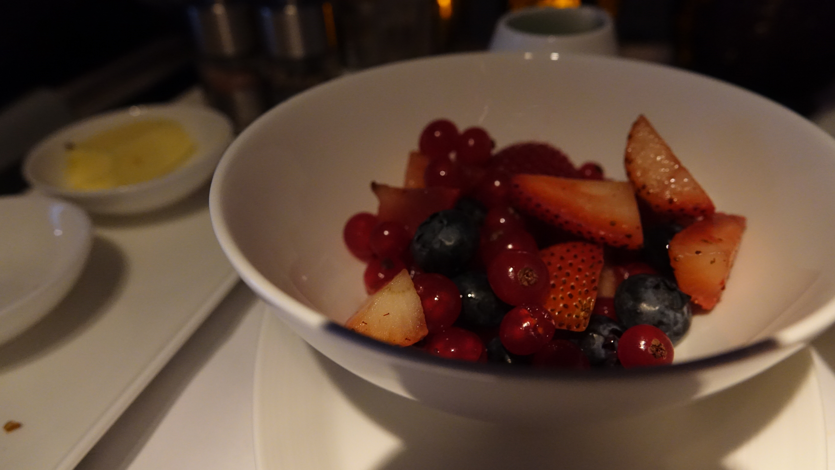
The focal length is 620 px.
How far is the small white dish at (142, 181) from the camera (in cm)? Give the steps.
Edge pixels: (26, 179), (232, 130)
Physical span: about 7.2 cm
Span in pixels = sqrt((232 - 26)^2 + (179 - 130)^2) = 212 px
Depth = focal length * physical span / span in pixels = 620 * 7.2 / 212 = 21.1 cm
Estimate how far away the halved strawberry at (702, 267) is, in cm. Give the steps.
Edge pixels: (735, 215), (702, 308)
Physical span: about 2.2 cm
Span in pixels = sqrt((735 - 702)^2 + (308 - 215)^2) = 99 px
Depth = focal length * physical span / span in pixels = 620 * 2.2 / 99 = 13.8 cm
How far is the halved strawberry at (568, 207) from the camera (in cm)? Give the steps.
Edge pixels: (513, 203), (639, 213)
Physical span: about 3.0 cm
Span in pixels = sqrt((639 - 513)^2 + (213 - 203)^2) = 126 px
Depth = focal length * physical span / span in pixels = 620 * 3.0 / 126 = 14.8 cm
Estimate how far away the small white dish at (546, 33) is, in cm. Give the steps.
Edge pixels: (495, 26), (616, 31)
Physical span: about 4.3 cm
Span in pixels = sqrt((616 - 495)^2 + (31 - 26)^2) = 121 px
Depth = focal length * physical span / span in pixels = 620 * 4.3 / 121 = 22.0 cm
